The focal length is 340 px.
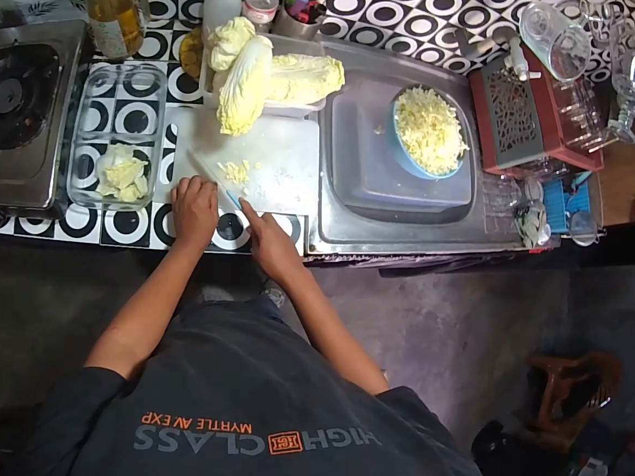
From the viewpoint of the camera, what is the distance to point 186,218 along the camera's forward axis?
535 millimetres

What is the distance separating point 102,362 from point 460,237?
82.3 centimetres

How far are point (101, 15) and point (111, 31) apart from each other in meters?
0.055

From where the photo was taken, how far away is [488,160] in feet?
2.810

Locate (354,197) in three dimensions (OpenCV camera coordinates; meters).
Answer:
(0.081, -0.086, 0.733)

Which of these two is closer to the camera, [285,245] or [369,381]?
[369,381]

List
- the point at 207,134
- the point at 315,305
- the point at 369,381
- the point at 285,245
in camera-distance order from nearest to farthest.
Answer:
the point at 369,381 → the point at 315,305 → the point at 285,245 → the point at 207,134

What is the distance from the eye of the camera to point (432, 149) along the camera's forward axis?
0.636 meters

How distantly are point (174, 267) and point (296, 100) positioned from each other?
35.9 cm

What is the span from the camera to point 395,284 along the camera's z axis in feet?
5.846

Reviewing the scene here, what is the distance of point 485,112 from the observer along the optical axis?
0.829 metres

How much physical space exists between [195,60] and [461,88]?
0.750 m

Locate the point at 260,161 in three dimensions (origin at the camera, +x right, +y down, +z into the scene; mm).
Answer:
(-109, -149, 637)

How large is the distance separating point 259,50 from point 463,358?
2.092 metres

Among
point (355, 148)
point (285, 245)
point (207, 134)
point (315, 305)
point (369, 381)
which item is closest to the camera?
point (369, 381)

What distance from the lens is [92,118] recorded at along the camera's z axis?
0.512 meters

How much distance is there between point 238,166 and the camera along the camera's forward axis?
625 millimetres

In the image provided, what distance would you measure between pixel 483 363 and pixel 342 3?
7.453ft

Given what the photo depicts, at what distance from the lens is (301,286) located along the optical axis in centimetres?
51.6

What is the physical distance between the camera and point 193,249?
523 mm

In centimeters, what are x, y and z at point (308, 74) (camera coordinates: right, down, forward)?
(-0.5, -28.8, 54.9)

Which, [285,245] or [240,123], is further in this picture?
[285,245]

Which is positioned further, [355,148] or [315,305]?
[355,148]
